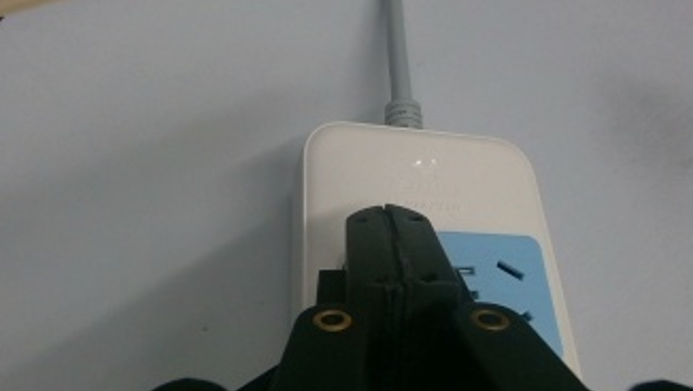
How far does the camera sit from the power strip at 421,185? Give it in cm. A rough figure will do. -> 13 cm
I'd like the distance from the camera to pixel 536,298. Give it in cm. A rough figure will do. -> 12 cm
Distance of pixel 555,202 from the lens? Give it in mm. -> 174 mm
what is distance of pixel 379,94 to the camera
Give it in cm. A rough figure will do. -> 18 cm
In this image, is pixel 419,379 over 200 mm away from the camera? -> no
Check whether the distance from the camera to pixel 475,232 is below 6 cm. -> no
